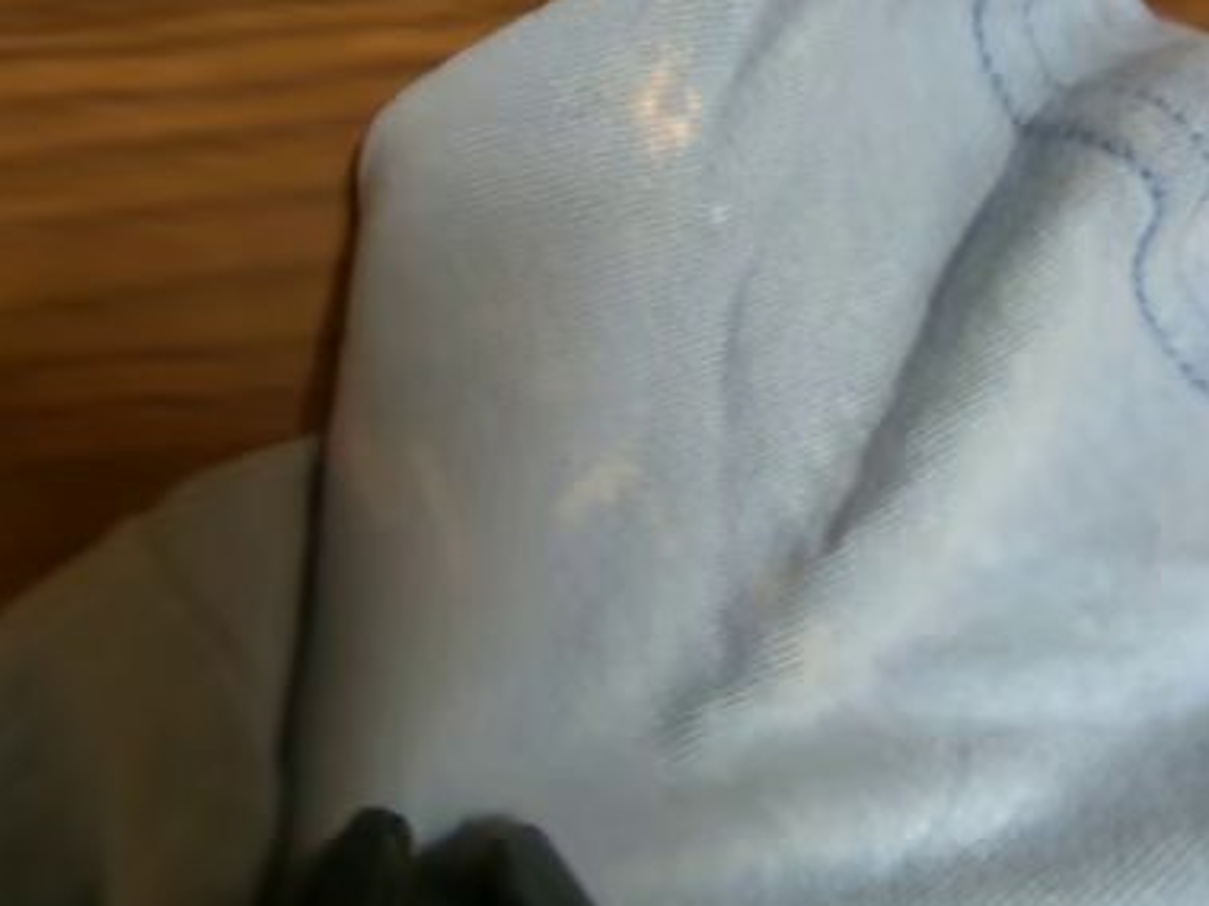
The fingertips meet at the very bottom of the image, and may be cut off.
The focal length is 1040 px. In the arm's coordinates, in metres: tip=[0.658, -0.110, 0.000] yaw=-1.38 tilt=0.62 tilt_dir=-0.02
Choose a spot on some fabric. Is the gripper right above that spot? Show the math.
Fabric: pixel (882, 556)
Where the gripper would land: (437, 857)
Gap right in the image ~ 0.048 m
Gap up in the image ~ 0.031 m
Image right, in the arm's axes = (cos(yaw), sin(yaw)) = (cos(-1.38), sin(-1.38)) = (0.190, -0.982)
Image up, in the arm's axes = (-sin(yaw), cos(yaw)) = (0.982, 0.190)
Move = gap right * image right + gap up * image up = 0.048 * (0.190, -0.982) + 0.031 * (0.982, 0.190) = (0.040, -0.041) m
New position = tip + move = (0.658, -0.110) + (0.040, -0.041) = (0.698, -0.151) m
Distance to move = sqrt(0.040**2 + (-0.041)**2) = 0.057 m
Lined up (within 0.02 m)? 0.057 >= 0.02, so no
